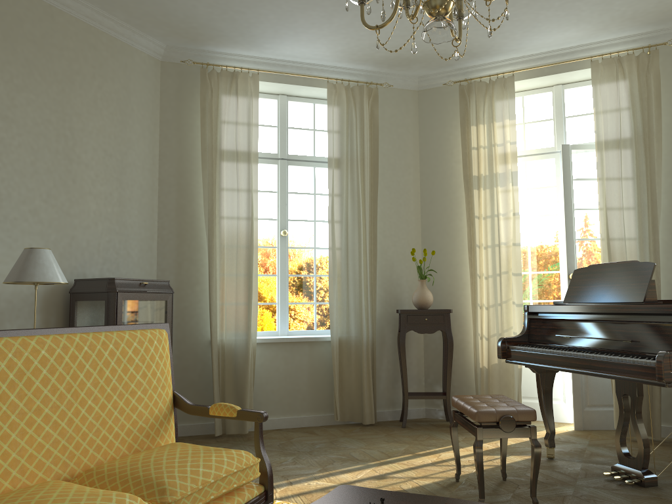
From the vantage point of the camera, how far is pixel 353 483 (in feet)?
12.6

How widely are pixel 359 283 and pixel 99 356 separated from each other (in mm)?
3541

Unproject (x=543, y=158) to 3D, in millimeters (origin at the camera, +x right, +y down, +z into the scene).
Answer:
(2134, -961, 5980)

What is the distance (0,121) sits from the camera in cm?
407

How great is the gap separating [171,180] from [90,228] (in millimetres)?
985

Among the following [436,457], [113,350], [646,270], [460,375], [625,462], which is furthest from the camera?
[460,375]

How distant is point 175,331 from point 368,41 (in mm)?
3218

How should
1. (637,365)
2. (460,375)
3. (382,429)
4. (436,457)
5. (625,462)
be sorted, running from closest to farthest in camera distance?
(637,365)
(625,462)
(436,457)
(382,429)
(460,375)

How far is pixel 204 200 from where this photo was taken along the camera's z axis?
5.37 m

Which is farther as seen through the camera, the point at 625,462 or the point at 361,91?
the point at 361,91

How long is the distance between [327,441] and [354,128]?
301 cm

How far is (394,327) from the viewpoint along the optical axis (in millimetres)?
6013

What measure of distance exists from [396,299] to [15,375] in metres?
4.36

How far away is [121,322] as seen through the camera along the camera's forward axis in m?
4.23

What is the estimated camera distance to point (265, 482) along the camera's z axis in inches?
98.5

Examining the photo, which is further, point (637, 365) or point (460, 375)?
point (460, 375)

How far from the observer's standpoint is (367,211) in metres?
5.86

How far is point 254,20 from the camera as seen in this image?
196 inches

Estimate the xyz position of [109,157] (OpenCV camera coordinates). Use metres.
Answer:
(-1.91, -0.79, 4.91)

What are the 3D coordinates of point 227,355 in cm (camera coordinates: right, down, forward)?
(-99, 94, 531)

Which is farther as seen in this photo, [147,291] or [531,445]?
[147,291]

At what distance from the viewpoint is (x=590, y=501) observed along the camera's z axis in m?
3.44

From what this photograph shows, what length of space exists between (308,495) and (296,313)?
8.55 feet
